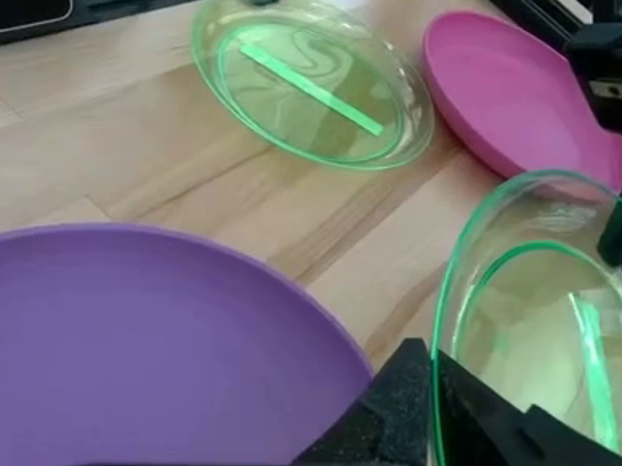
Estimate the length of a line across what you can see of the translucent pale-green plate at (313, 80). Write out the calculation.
Physical span ≈ 16.2 cm
Opposite edges: (195, 21), (430, 138)
Apparent span = √((430 - 195)² + (138 - 21)²) = 263 px
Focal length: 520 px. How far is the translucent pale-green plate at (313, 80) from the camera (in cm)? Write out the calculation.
Depth = focal length · physical span / apparent span = 520 · 16.2 / 263 = 32.0 cm
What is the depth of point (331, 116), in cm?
31.6
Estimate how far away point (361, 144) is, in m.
0.314
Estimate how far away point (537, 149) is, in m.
0.390
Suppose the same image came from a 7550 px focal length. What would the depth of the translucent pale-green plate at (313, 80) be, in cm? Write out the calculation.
Depth = focal length · physical span / apparent span = 7550 · 16.2 / 263 = 465.1 cm
